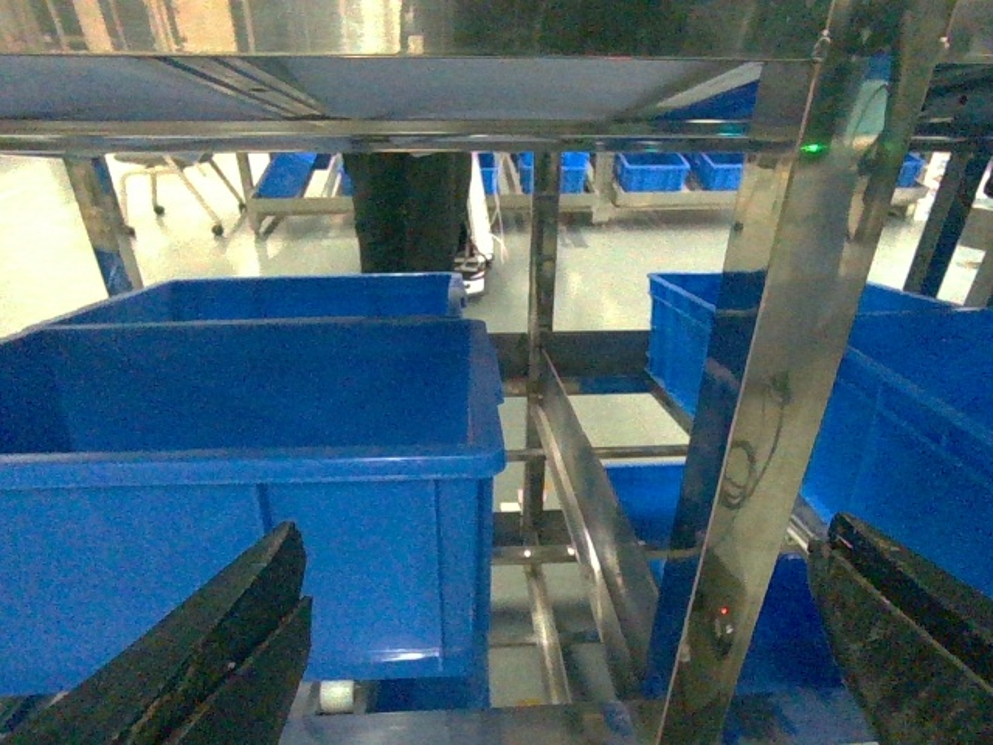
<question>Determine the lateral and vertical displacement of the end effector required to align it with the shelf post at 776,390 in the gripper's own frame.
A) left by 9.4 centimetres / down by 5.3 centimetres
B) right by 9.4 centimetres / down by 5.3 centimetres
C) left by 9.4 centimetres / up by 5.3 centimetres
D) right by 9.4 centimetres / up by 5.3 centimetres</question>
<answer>B</answer>
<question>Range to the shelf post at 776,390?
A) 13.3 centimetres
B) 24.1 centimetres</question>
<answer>B</answer>
